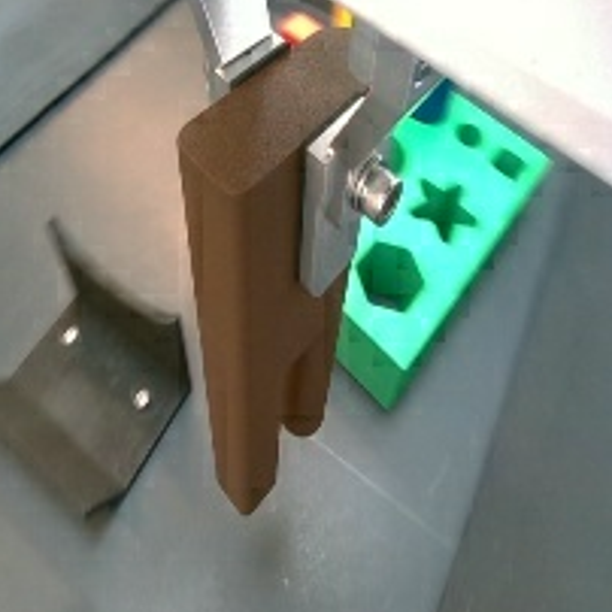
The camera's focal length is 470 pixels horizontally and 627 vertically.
[INFO] less depth (point [601, 546] vs point [162, 474]): point [601, 546]
[INFO] estimated 3D distance, point [431, 295] to point [531, 483] (centimetres): 11.5
[INFO] point [431, 295] depth (from camera) (centimetres): 36.0
[INFO] greater camera distance (point [531, 483], point [286, 71]): point [531, 483]
[INFO] point [398, 525] distance from lens (centimetres): 33.2
